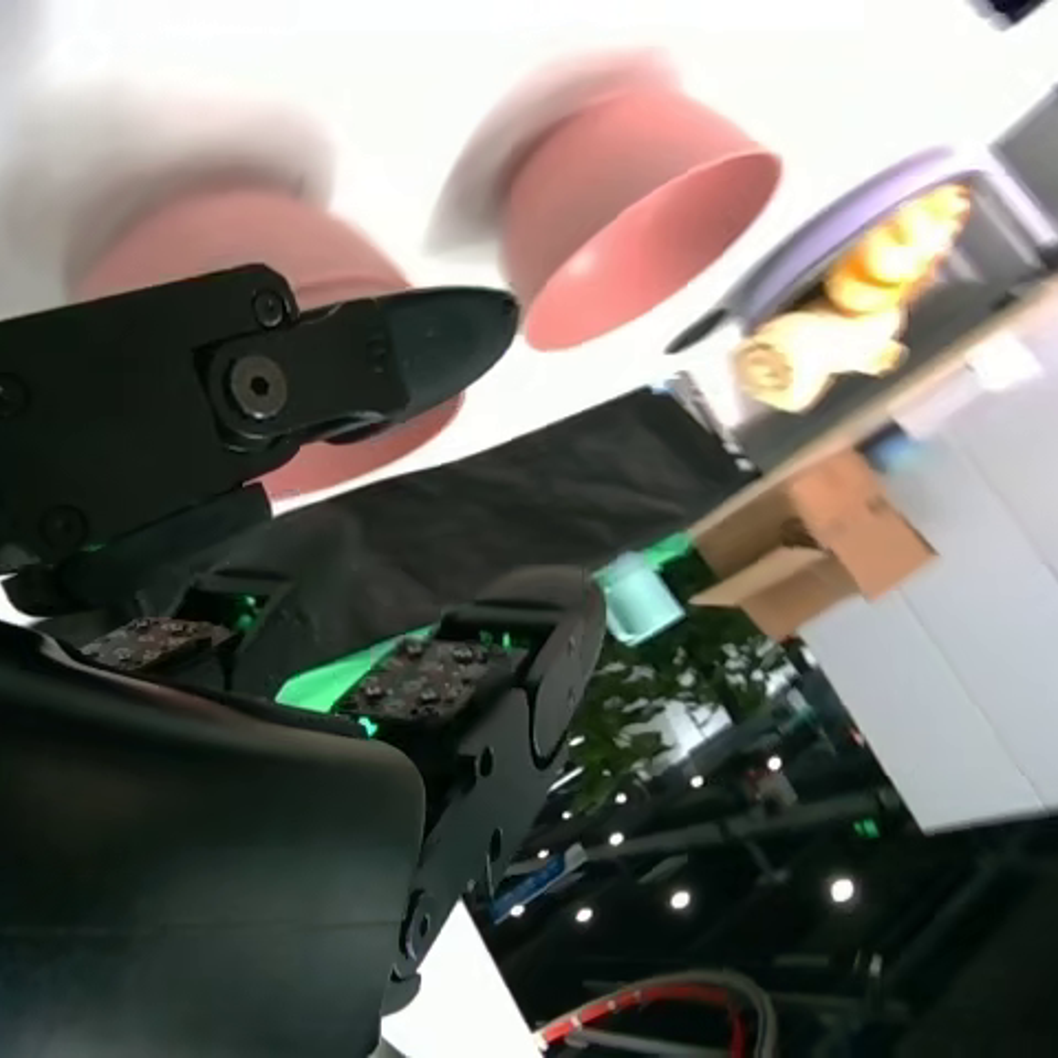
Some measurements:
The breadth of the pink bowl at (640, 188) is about 94 millimetres.
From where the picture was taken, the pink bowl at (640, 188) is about 283 millimetres away.
